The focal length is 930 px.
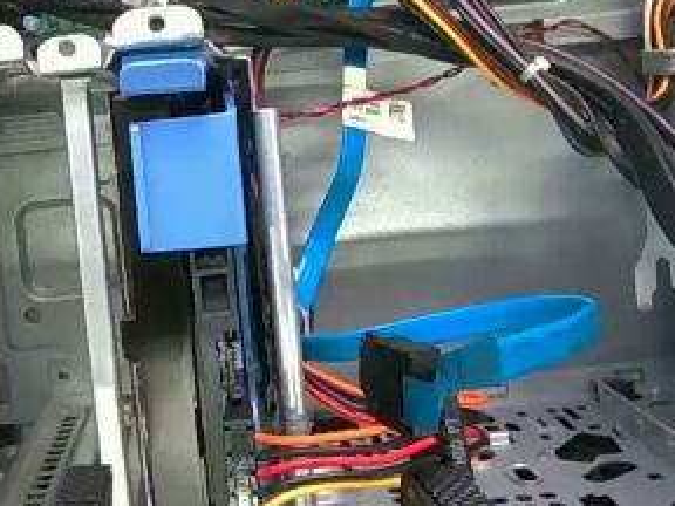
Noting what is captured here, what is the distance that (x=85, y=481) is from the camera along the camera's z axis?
14.5 centimetres

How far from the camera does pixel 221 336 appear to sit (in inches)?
7.53

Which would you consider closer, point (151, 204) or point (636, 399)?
point (151, 204)

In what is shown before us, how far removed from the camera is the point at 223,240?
18.4cm

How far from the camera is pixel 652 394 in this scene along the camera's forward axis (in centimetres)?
36.4

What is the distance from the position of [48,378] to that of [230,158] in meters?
0.18

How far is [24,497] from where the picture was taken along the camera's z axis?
25.5 centimetres

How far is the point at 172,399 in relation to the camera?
0.19 m

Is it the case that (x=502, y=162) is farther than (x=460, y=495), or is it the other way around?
(x=502, y=162)

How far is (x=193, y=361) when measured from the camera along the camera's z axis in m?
0.19

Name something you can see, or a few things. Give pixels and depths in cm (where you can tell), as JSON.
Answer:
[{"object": "metal drive cage", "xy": [92, 277], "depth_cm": 18.4}, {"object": "blue data cable", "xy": [491, 347]}, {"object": "disk", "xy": [191, 347], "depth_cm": 19.1}]

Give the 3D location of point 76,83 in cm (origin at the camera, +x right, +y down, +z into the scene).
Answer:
(-5.2, -3.3, 17.8)

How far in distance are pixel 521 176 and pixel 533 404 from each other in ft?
0.27

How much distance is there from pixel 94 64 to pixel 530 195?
217 millimetres

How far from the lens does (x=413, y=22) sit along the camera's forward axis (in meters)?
0.28

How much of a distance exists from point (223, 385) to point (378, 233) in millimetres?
163

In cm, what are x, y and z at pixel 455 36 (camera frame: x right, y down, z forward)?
(3.4, -6.3, 27.0)

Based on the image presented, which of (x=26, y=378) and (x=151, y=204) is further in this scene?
(x=26, y=378)
